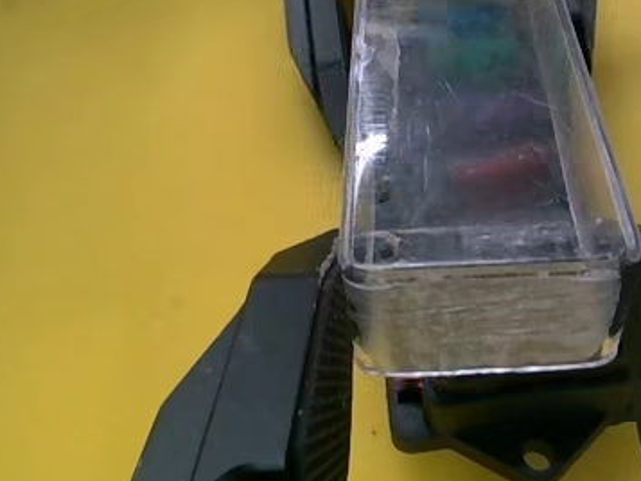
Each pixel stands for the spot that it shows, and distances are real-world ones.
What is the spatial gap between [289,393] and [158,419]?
0.038ft

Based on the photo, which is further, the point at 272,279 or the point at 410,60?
the point at 410,60

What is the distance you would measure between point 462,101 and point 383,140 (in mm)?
15

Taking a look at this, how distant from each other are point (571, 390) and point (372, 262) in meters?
0.045

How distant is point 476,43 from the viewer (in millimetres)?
114

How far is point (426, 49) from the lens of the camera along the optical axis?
115mm

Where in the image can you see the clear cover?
(476,148)

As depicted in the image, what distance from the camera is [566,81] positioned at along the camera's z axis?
4.11 inches

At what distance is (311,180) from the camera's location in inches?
6.74

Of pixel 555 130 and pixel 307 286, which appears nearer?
pixel 307 286

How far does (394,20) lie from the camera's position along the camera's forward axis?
0.395ft

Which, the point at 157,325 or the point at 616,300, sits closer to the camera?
the point at 616,300

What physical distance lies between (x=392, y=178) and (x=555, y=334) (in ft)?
0.099

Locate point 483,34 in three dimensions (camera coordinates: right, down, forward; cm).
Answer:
(2.7, -3.5, 11.6)

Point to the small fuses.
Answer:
(473,103)

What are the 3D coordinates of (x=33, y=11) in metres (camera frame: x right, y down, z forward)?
(-0.084, -0.068, 0.218)

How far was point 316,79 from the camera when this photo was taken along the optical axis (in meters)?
0.165

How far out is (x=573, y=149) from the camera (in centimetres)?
9.7

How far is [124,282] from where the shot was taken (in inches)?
6.44
